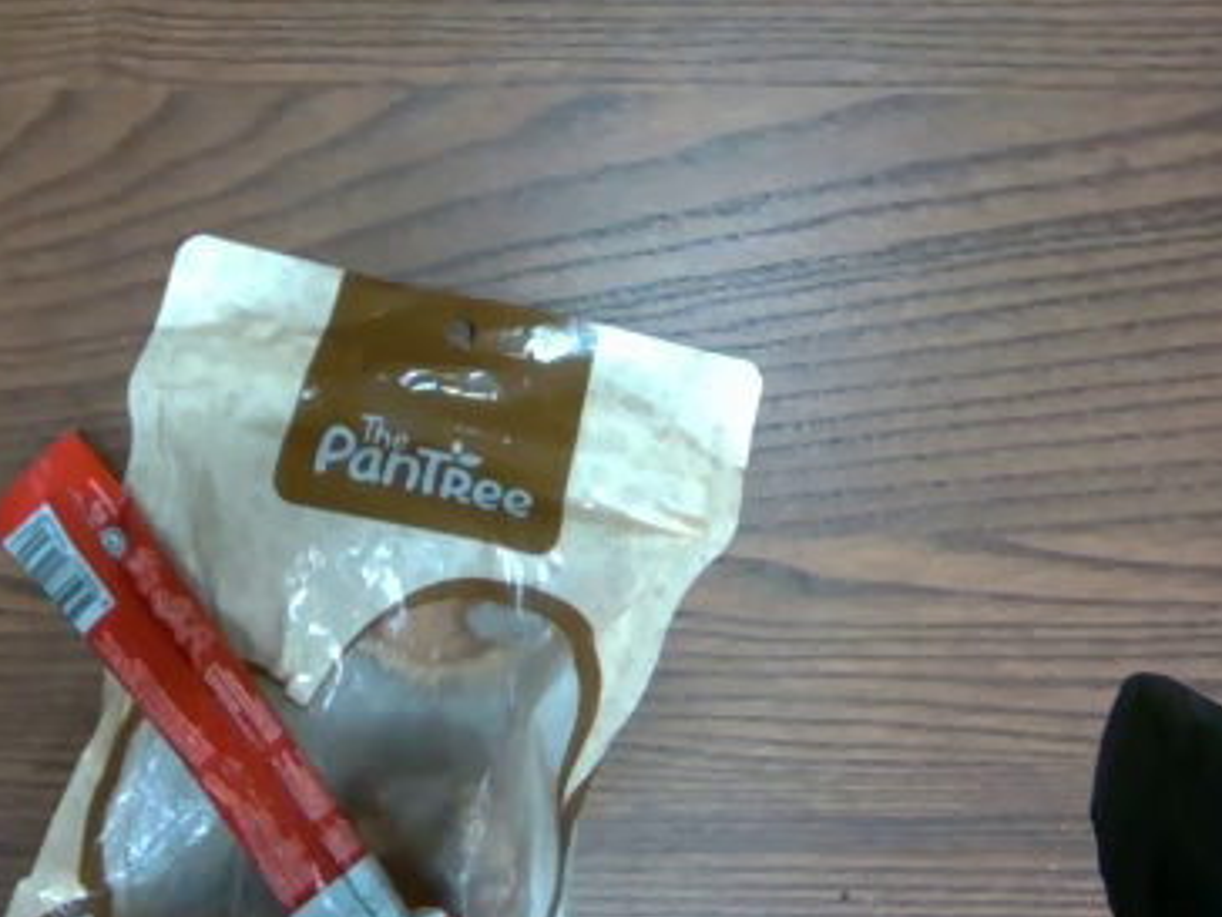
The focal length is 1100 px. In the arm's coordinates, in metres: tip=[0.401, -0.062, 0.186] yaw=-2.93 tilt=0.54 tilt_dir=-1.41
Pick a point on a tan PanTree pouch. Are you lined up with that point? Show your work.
Tan PanTree pouch: pixel (434, 471)
Where the gripper would land: (476, 556)
Gap right in the picture ≈ -0.010 m
Gap up in the picture ≈ 0.020 m
Picture right, in the arm's axes = (cos(yaw), sin(yaw)) = (cos(-2.93), sin(-2.93)) = (-0.978, -0.210)
Picture up, in the arm's axes = (-sin(yaw), cos(yaw)) = (0.210, -0.978)
Move = gap right × picture right + gap up × picture up = -0.010 × (-0.978, -0.210) + 0.020 × (0.210, -0.978) = (0.014, -0.017) m
Goal = tip + move = (0.401, -0.062) + (0.014, -0.017) = (0.415, -0.079) m
Distance to move = √(0.014² + (-0.017)²) = 0.022 m
Lined up (within 0.02 m)? 0.022 ≥ 0.02, so no
